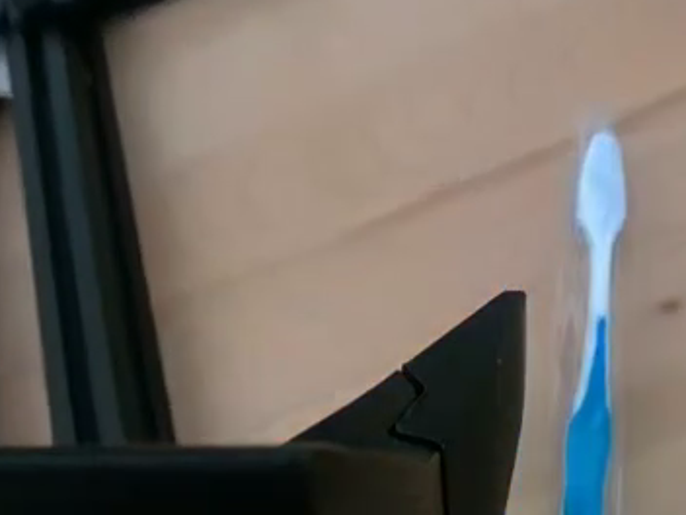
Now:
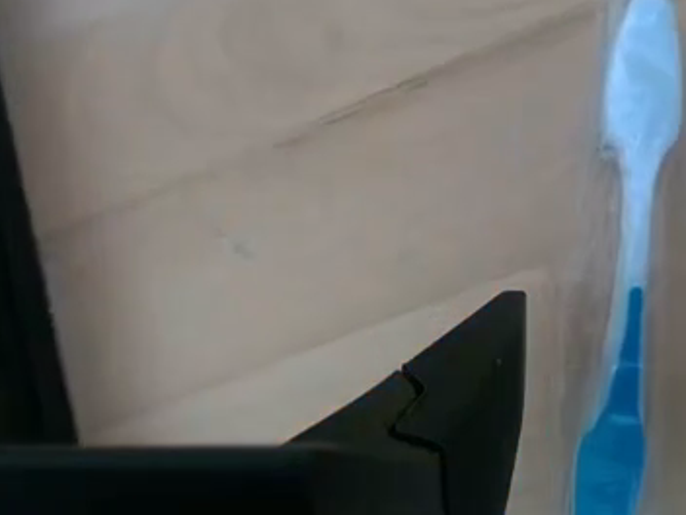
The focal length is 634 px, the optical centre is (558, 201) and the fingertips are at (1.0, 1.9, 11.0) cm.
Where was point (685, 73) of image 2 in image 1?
[627, 183]
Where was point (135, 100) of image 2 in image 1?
[234, 207]
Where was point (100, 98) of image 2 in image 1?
[208, 207]
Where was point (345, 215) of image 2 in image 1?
[387, 284]
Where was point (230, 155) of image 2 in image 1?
[303, 244]
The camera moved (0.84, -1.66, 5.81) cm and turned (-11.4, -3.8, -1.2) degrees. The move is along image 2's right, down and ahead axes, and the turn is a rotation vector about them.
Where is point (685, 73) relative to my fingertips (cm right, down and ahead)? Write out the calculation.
Same point in image 1: (627, 183)
Lens distortion: small, but there's too little parallax to triangulate reliably
Depth ≈ 12.3 cm
Right of the camera = (x - centre x) · depth / focal length = (685 - 558) · 12.3 / 634 = 2.5 cm
Down from the camera = (y - centre y) · depth / focal length = (73 - 201) · 12.3 / 634 = -2.5 cm
From the fingertips = (right, down, depth) - fingertips = (2.5, -2.5, 12.3) - (1.0, 1.9, 11.0) = (1.5, -4.4, 1.3) cm
Between the fingers? no
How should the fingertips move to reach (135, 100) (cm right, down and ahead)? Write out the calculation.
Same point in image 1: (234, 207)
Lens distortion: small
Corrected for the turn = (234, 207) rotated by (11.4, 3.8, 1.2) degrees = (281, 75)
Shift in x = 281 - 135 = 146 px
Pixels from centre = 281 - 558 = -277 px
Depth = (focal length · move right - pixels from centre · move ahead) / shift = (634 · 0.84 - (-277) · 5.81) / 146 = (532.56 - (-1609.37)) / 146 = 2141.93 / 146 = 14.7 cm
Right of the camera = (x - centre x) · depth / focal length = (135 - 558) · 14.7 / 634 = -9.8 cm
Down from the camera = (y - centre y) · depth / focal length = (100 - 201) · 14.7 / 634 = -2.3 cm
From the fingertips = (right, down, depth) - fingertips = (-9.8, -2.3, 14.7) - (1.0, 1.9, 11.0) = (-10.8, -4.2, 3.7) cm
Between the fingers? no
